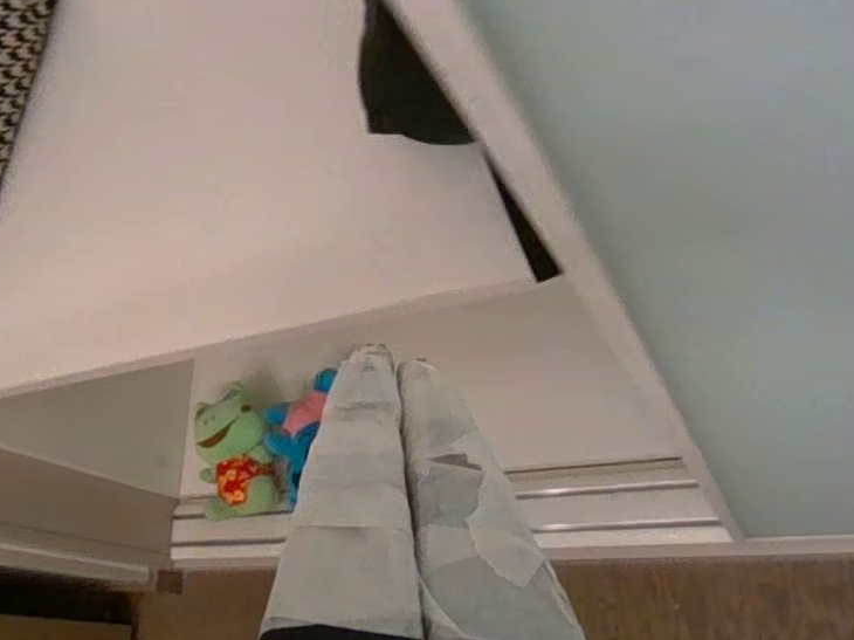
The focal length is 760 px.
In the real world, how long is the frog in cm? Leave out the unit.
18.2
